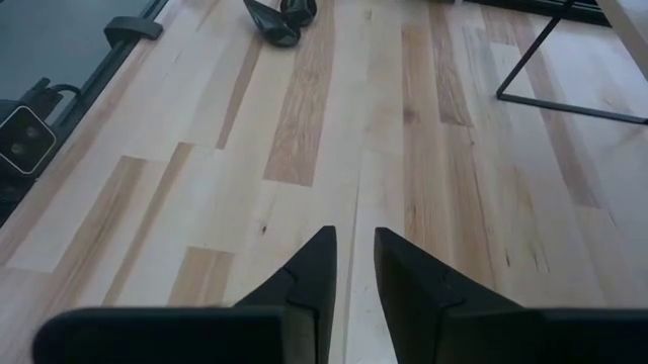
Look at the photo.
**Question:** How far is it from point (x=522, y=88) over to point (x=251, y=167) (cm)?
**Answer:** 36.0

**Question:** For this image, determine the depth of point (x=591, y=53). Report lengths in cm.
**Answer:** 48.3

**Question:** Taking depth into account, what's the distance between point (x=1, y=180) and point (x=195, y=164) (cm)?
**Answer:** 14.9

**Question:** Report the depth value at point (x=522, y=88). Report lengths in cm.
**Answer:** 42.0

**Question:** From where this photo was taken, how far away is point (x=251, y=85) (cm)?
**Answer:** 37.3

